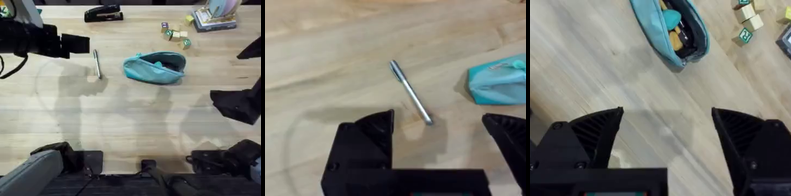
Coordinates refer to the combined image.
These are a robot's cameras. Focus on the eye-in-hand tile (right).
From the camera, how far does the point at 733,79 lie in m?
0.490

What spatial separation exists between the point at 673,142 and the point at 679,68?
0.568ft

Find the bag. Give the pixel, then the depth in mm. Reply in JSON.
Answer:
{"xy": [652, 24], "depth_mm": 380}

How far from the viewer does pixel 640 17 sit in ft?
1.363

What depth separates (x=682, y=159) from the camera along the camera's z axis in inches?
18.51

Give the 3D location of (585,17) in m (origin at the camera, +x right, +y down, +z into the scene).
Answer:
(-0.158, -0.169, 0.420)

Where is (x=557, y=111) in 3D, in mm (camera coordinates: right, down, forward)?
(-213, 27, 414)

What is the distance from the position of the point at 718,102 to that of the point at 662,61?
168 millimetres

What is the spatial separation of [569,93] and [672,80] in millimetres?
225

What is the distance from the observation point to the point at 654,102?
0.454 metres

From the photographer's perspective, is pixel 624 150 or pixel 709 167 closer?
pixel 624 150

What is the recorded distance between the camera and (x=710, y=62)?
47.8cm

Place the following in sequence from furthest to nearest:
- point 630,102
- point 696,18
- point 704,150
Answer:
point 704,150 > point 630,102 > point 696,18

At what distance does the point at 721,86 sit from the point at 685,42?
14.0cm

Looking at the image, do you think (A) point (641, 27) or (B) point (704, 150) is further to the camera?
(B) point (704, 150)

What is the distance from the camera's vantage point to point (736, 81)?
1.615ft

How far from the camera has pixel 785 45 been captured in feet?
1.609

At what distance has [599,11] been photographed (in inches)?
16.75
